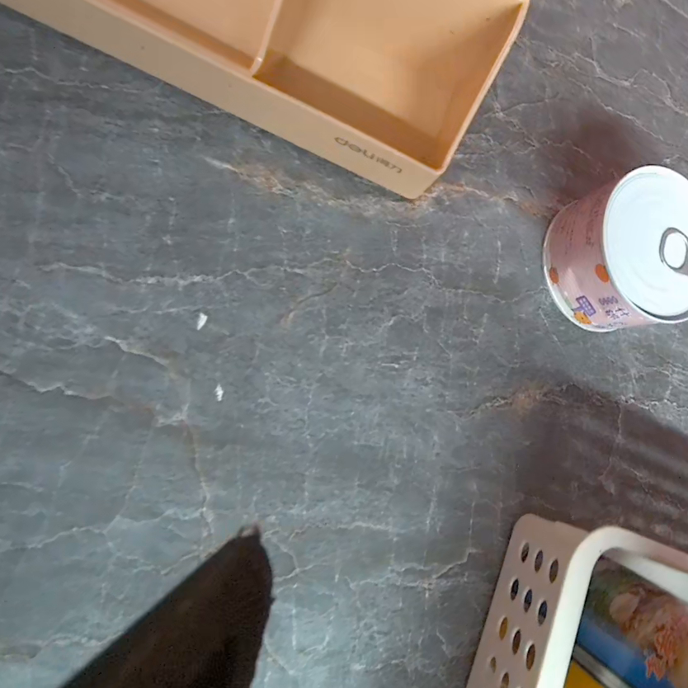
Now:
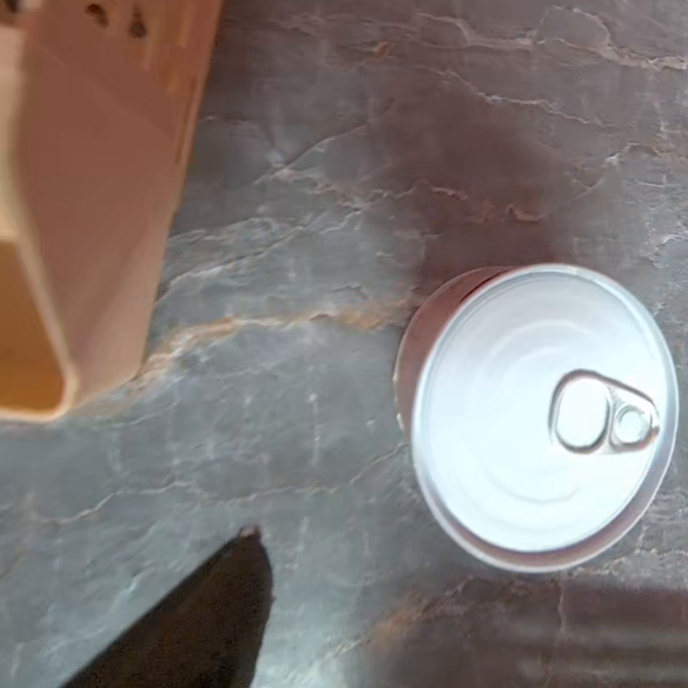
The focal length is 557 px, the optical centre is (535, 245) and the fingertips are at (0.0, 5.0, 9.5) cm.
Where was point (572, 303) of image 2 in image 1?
[674, 193]
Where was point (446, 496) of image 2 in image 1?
[612, 271]
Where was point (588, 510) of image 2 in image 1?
[674, 301]
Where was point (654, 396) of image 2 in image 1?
out of view
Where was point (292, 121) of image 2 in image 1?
[507, 89]
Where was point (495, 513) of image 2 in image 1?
[634, 287]
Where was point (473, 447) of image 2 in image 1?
[626, 247]
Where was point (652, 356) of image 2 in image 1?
out of view
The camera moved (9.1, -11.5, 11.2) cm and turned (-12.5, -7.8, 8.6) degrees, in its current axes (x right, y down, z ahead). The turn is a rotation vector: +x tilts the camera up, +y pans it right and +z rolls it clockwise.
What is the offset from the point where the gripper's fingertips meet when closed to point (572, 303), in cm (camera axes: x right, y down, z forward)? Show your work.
Same point in image 1: (674, 193)
Lens distortion: small
With the camera's turn undone = (674, 193) rotated by (12.5, 7.8, -8.6) degrees = (747, 32)
Parallax in y = 32 - 303 = -271 px
Pixels from centre = 32 - 245 = -213 px
Depth = (focal length × move down - pixels from centre × move ahead) / parallax = (557 × (-11.5) - (-213) × 11.2) / (-271) = (-6405.5 - (-2385.6)) / (-271) = -4019.9 / (-271) = 14.8 cm
Right of the camera = (x - centre x) × depth / focal length = (572 - 535) × 14.8 / 557 = 1.0 cm
Down from the camera = (y - centre y) × depth / focal length = (303 - 245) × 14.8 / 557 = 1.5 cm
From the fingertips = (right, down, depth) - fingertips = (1.0, 1.5, 14.8) - (0.0, 5.0, 9.5) = (1.0, -3.5, 5.3) cm
Would the fingertips close on that exact spot? no
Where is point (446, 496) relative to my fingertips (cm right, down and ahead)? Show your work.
Same point in image 1: (612, 271)
Lens distortion: small
With the camera's turn undone = (612, 271) rotated by (12.5, 7.8, -8.6) degrees = (687, 129)
Parallax in y = 129 - 496 = -367 px
Pixels from centre = 129 - 245 = -116 px
Depth = (focal length × move down - pixels from centre × move ahead) / parallax = (557 × (-11.5) - (-116) × 11.2) / (-367) = (-6405.5 - (-1299.2)) / (-367) = -5106.3 / (-367) = 13.9 cm
Right of the camera ≈ -2.2 cm
Down from the camera ≈ 5.9 cm
From the fingertips = (right, down, depth) - fingertips = (-2.2, 5.9, 13.9) - (0.0, 5.0, 9.5) = (-2.2, 0.9, 4.4) cm
Would the fingertips close on that exact spot? no
